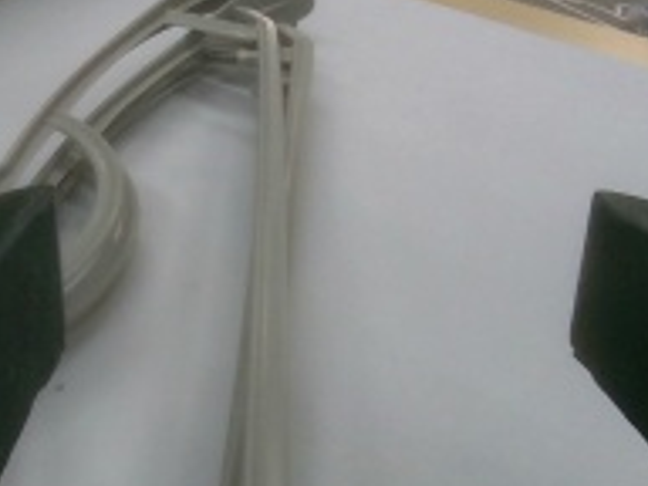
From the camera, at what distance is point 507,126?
14.73 inches

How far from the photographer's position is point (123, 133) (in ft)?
1.11

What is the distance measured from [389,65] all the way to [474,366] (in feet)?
0.69

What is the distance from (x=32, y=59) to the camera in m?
0.38

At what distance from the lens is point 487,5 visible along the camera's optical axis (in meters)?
0.54

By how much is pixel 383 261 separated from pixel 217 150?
0.320ft

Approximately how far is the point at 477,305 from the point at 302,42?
162 millimetres

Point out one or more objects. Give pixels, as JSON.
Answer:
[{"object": "hangers", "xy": [271, 113]}]

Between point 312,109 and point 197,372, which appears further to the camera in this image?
point 312,109

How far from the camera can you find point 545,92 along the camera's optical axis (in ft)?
1.32

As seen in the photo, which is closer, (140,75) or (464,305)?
(464,305)

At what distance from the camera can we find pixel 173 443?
221 mm

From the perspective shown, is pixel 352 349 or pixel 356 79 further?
pixel 356 79

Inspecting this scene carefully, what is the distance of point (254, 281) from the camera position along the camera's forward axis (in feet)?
0.82

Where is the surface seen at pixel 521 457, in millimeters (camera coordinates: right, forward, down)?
(58, 231, 63)

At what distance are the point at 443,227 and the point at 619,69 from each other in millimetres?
195

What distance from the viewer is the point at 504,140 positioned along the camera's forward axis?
363mm

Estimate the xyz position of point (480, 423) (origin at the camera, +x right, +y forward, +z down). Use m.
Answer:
(0.048, 0.239, 0.056)
